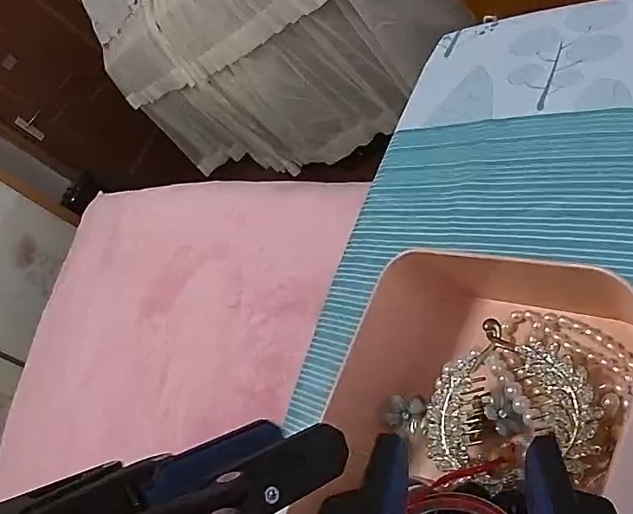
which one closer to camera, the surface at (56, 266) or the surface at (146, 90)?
The surface at (146, 90)
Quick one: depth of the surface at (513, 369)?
0.20 m
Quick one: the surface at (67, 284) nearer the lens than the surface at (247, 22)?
No
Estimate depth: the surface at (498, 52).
0.35 m
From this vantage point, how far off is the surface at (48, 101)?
2.72 m
